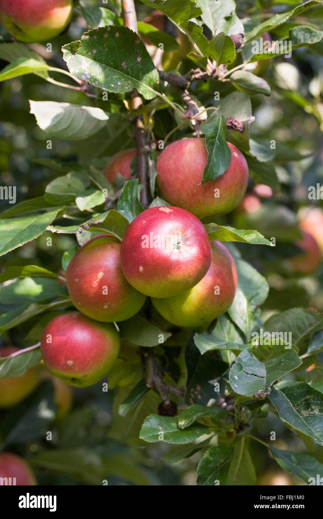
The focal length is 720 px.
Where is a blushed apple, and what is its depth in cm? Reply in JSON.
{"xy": [165, 251], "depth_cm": 52.5}
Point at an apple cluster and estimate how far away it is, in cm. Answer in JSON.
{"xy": [149, 265], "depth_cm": 52.3}
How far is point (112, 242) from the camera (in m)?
0.577
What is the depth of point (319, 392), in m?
0.552
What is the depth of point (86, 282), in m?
0.560
